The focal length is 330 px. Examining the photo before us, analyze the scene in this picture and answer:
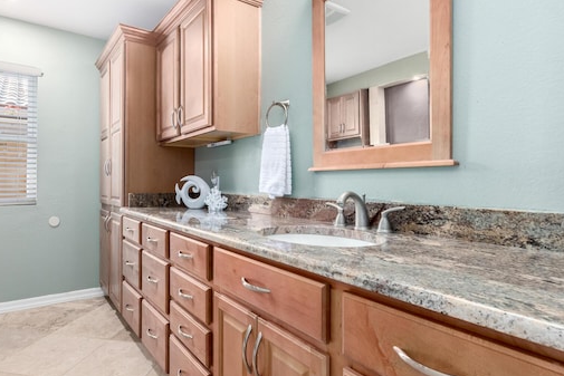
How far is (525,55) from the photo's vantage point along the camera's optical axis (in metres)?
1.00

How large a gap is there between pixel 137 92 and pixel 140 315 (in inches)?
65.1

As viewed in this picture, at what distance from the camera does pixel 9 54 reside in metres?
2.69

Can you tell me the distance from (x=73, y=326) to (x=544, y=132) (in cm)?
302

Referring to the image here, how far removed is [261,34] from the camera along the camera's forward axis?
2024mm

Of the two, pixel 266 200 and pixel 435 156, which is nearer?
pixel 435 156

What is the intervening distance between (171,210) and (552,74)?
202cm

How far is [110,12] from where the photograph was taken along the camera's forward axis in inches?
106

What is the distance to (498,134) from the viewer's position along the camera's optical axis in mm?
1065

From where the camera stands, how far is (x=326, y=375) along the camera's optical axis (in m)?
0.79

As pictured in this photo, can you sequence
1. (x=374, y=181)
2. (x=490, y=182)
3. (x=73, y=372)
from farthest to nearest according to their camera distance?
(x=73, y=372)
(x=374, y=181)
(x=490, y=182)

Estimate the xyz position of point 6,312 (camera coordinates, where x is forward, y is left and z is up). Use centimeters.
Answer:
(265, 237, -107)

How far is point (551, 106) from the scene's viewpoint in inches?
37.8

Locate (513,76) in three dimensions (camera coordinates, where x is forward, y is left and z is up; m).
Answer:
(1.03, -0.67, 0.33)

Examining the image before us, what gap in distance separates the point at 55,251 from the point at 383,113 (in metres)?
3.12

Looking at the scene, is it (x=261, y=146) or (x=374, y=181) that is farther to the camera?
(x=261, y=146)

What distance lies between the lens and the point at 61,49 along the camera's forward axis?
9.65 ft

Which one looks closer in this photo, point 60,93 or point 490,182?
point 490,182

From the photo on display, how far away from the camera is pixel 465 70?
1.13 meters

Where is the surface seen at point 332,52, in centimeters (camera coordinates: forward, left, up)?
(159, -23, 64)

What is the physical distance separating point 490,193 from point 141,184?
2264mm

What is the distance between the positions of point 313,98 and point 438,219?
0.83m

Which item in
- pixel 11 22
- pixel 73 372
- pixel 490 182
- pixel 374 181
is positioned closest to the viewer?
pixel 490 182
